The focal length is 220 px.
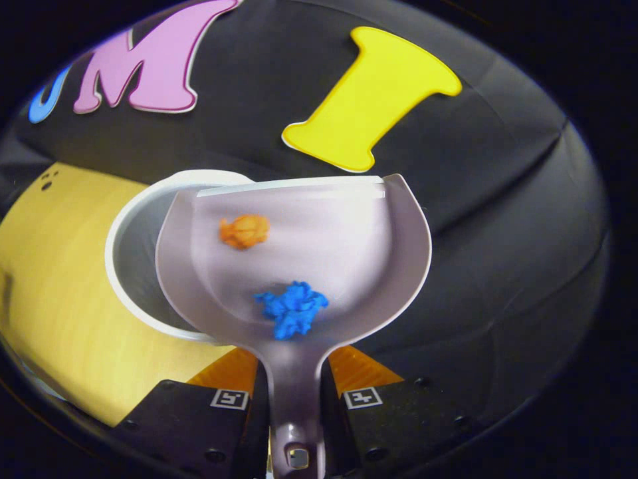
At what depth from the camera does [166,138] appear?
0.28 metres

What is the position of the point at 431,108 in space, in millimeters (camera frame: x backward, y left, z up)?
(-228, -178, 220)

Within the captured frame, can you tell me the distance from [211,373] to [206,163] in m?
0.41

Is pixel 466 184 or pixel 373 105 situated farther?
pixel 466 184

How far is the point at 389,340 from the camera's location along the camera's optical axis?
0.57 m

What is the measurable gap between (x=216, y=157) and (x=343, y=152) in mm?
233

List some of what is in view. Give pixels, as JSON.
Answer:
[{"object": "lilac dustpan", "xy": [371, 247]}, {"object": "white garbage bin", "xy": [134, 259]}, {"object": "blue paper ball", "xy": [292, 307]}, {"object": "desktop", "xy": [46, 280]}, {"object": "orange paper ball", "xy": [244, 230]}]

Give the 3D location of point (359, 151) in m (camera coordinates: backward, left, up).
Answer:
(-0.318, -0.069, 0.163)

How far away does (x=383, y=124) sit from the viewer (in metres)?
0.27

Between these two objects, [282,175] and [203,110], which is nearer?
[203,110]

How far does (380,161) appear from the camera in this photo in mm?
336

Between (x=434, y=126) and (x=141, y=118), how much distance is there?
502 millimetres

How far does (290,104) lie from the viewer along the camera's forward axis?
0.806 feet

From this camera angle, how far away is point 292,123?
0.28 metres

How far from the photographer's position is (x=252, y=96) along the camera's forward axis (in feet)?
0.76

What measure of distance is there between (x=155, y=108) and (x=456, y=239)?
0.70 m

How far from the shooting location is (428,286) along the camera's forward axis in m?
0.51

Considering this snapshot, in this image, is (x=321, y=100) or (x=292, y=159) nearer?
(x=321, y=100)
